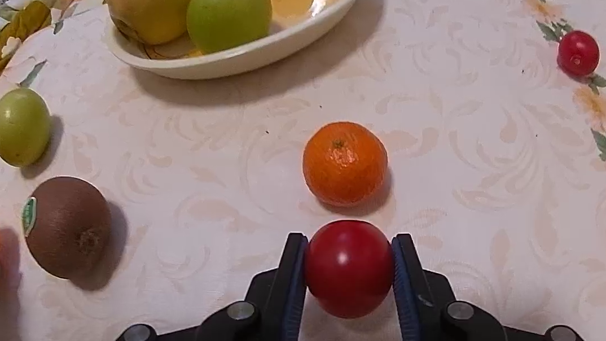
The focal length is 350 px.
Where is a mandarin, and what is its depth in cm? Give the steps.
Location: (345, 164)
Edges: (344, 121), (346, 208)
Apparent size = √((346 - 344)² + (208 - 121)²) = 87 px
Actual size ≈ 3.6 cm
Depth = focal length × actual size / apparent size = 350 × 3.6 / 87 = 14.5 cm
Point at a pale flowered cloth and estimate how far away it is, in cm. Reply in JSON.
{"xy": [460, 122], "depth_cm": 17.7}
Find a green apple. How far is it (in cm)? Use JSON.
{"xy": [229, 12], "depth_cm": 17.0}
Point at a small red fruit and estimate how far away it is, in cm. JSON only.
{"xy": [350, 269], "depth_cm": 10.0}
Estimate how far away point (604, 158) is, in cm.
16.0
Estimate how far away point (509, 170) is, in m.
0.16
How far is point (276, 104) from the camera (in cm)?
18.8
